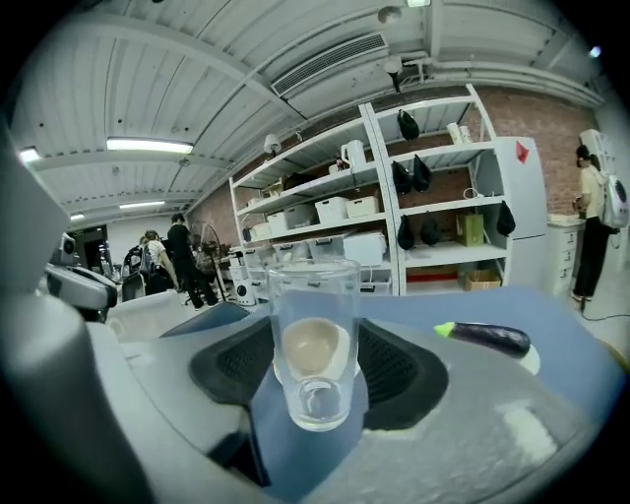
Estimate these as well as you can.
I'd like to know which is nearer the camera: the spot at pixel (196, 141) or the spot at pixel (346, 158).

Should be the spot at pixel (346, 158).

How far does the spot at pixel (359, 157) lie from the point of view of this shot?

The camera is 1.09 metres from the spot at pixel (359, 157).

Need the closer of the spot at pixel (337, 124) and the spot at pixel (352, 173) to the camera.

I'd say the spot at pixel (352, 173).

what depth is the spot at pixel (241, 156) at

The camera is 2.63 metres from the spot at pixel (241, 156).

Depth to the spot at pixel (375, 133), please.

Approximately 0.96 metres.

